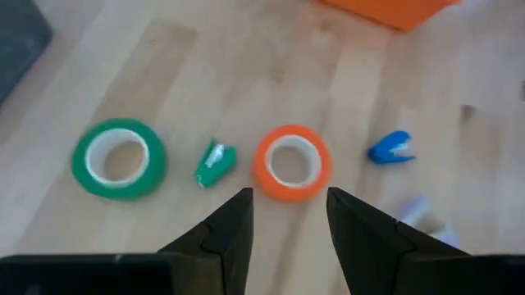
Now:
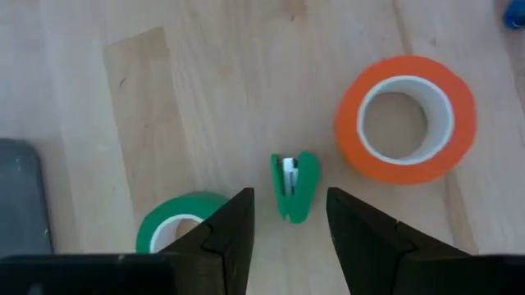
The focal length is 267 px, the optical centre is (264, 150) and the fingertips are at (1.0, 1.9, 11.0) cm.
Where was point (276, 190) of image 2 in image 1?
[201, 158]
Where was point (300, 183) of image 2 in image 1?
[219, 163]
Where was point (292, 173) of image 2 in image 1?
[219, 155]
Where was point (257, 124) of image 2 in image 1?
[214, 117]
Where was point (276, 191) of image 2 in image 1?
[201, 159]
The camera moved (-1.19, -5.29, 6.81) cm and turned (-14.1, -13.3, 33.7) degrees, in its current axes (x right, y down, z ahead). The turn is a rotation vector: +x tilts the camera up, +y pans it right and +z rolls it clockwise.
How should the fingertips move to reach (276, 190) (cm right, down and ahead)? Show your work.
In image 1: (201, 158)
Lens distortion: small
Corrected for the turn = (201, 158) rotated by (14.1, 13.3, -33.7) degrees = (257, 111)
Shift in y = 111 - 190 = -79 px
Pixels from centre = 111 - 150 = -39 px
Depth = (focal length * move down - pixels from centre * move ahead) / shift = (267 * (-5.29) - (-39) * 6.81) / (-79) = (-1412.43 - (-265.59)) / (-79) = -1146.84 / (-79) = 14.5 cm
Right of the camera = (x - centre x) * depth / focal length = (276 - 264) * 14.5 / 267 = 0.7 cm
Down from the camera = (y - centre y) * depth / focal length = (190 - 150) * 14.5 / 267 = 2.2 cm
From the fingertips = (right, down, depth) - fingertips = (0.7, 2.2, 14.5) - (1.0, 1.9, 11.0) = (-0.3, 0.3, 3.5) cm
If I closed now, would that point be between the fingertips? no
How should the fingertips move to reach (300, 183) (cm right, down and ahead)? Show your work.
In image 1: (219, 163)
Lens distortion: small
Corrected for the turn = (219, 163) rotated by (14.1, 13.3, -33.7) degrees = (274, 105)
Shift in y = 105 - 183 = -78 px
Pixels from centre = 105 - 150 = -45 px
Depth = (focal length * move down - pixels from centre * move ahead) / shift = (267 * (-5.29) - (-45) * 6.81) / (-78) = (-1412.43 - (-306.45)) / (-78) = -1105.98 / (-78) = 14.2 cm
Right of the camera = (x - centre x) * depth / focal length = (300 - 264) * 14.2 / 267 = 1.9 cm
Down from the camera = (y - centre y) * depth / focal length = (183 - 150) * 14.2 / 267 = 1.8 cm
From the fingertips = (right, down, depth) - fingertips = (1.9, 1.8, 14.2) - (1.0, 1.9, 11.0) = (0.9, -0.1, 3.2) cm
If I closed now, would that point be between the fingertips? no
